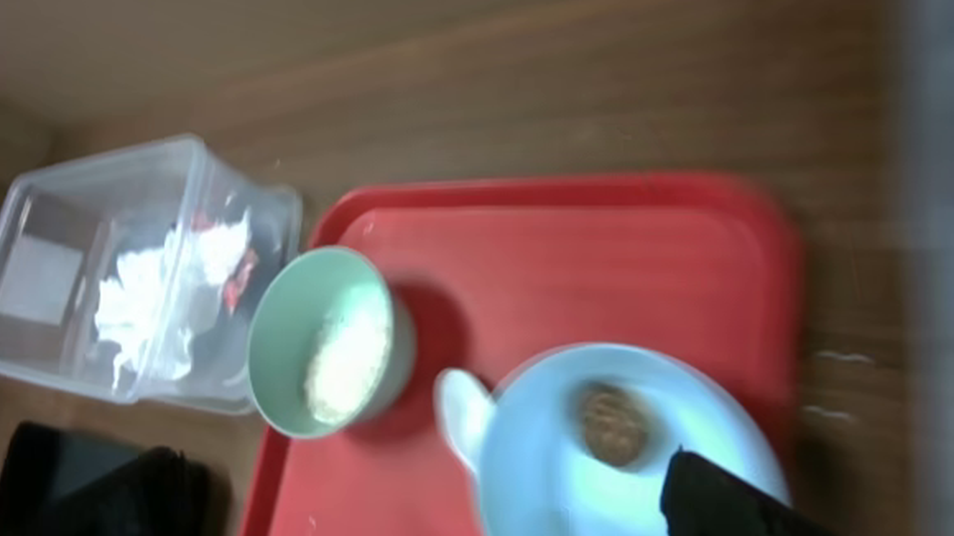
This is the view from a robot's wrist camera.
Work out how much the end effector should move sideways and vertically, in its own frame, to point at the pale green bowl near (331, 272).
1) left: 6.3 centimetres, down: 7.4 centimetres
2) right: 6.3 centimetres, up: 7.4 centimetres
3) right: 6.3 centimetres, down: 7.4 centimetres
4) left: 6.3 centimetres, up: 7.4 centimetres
1) left: 6.3 centimetres, down: 7.4 centimetres
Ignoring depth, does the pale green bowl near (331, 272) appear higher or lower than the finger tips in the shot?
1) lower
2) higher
2) higher
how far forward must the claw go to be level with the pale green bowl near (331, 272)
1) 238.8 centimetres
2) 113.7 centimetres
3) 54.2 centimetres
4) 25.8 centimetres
4) 25.8 centimetres
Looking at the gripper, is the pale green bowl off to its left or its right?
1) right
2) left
2) left
